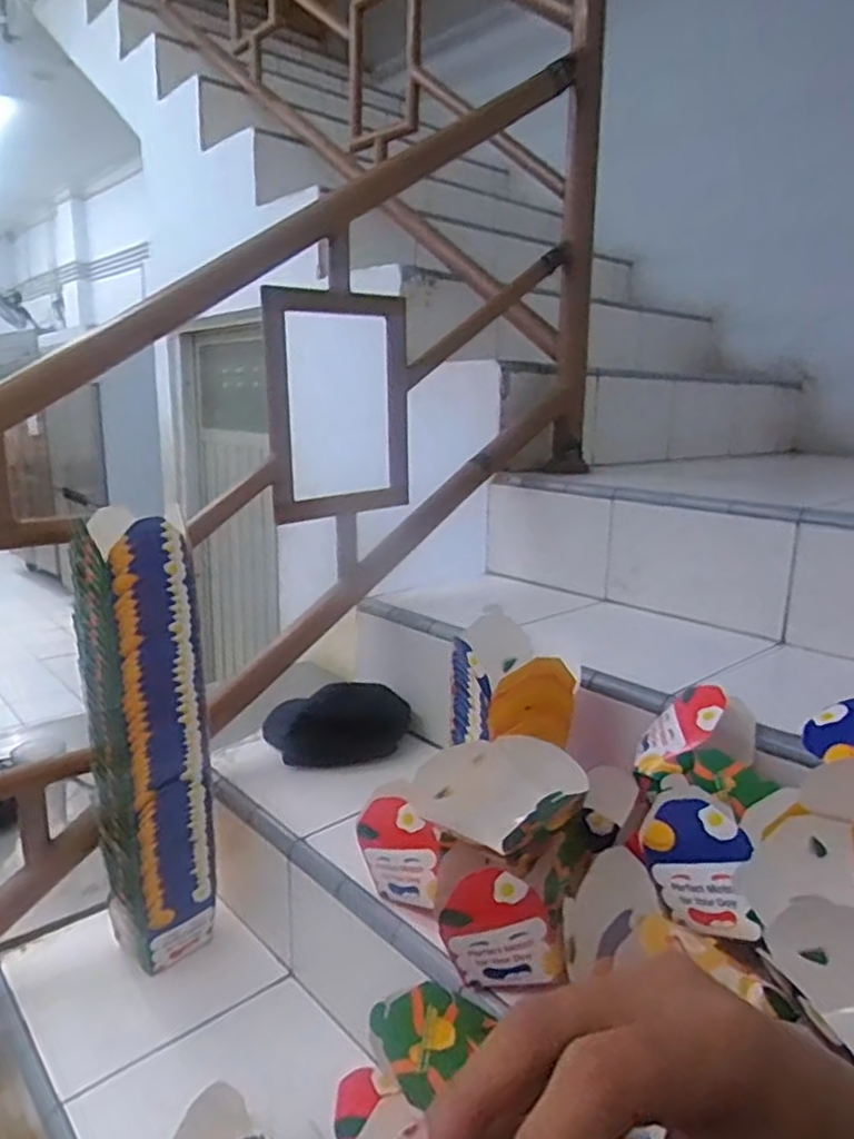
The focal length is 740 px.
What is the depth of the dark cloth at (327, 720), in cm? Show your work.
Opposite edges: (263, 738), (412, 713)
True size ≈ 23.2 cm
Apparent size = √((412 − 263)² + (738 − 713)²) = 151 px
Depth = focal length × true size ÷ apparent size = 740 × 23.2 ÷ 151 = 113.7 cm
